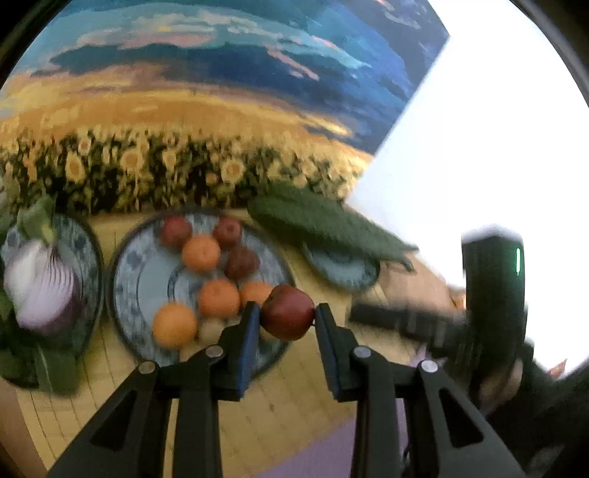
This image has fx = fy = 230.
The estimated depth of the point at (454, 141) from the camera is 271mm.
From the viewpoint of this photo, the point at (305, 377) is 192mm away.
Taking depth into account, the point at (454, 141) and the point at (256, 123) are 335mm apart.
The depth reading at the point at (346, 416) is 180mm.
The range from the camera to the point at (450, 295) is 449mm.
